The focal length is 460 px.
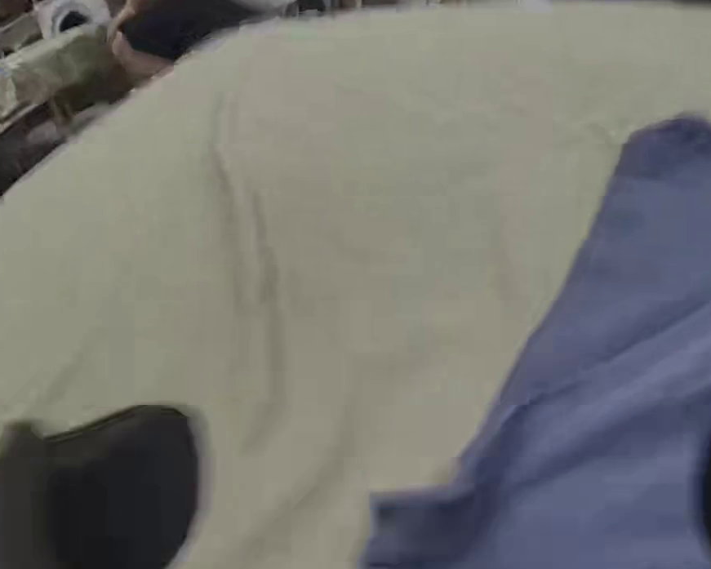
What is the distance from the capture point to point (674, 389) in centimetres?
19.2

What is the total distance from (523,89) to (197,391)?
47.8 cm

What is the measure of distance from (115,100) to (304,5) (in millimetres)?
1188

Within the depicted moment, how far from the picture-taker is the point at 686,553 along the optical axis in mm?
143

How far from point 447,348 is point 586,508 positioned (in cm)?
11.8

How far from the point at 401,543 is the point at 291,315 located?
16.2 centimetres

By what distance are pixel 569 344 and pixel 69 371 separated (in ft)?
1.11

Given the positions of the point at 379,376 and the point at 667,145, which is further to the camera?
the point at 667,145

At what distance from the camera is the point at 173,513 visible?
8.8 cm

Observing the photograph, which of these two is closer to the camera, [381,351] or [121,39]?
[381,351]

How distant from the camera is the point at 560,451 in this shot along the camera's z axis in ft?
0.66

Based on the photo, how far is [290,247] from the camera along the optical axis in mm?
361

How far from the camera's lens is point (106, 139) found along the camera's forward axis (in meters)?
0.67

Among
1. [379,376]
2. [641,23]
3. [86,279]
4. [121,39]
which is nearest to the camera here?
[379,376]

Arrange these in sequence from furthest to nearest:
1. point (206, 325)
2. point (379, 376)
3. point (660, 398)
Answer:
point (206, 325) → point (379, 376) → point (660, 398)

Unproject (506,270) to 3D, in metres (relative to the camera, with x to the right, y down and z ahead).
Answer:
(0.099, -0.008, 0.295)

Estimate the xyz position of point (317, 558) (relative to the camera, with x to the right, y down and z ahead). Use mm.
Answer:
(-22, 126, 195)

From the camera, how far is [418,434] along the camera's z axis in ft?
0.75

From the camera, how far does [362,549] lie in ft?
0.64

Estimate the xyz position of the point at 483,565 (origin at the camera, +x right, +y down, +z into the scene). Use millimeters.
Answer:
(46, 120, 170)

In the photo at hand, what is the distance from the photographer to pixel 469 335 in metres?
0.27

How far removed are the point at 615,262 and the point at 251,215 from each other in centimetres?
29.9

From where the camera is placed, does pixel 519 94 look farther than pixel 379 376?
Yes
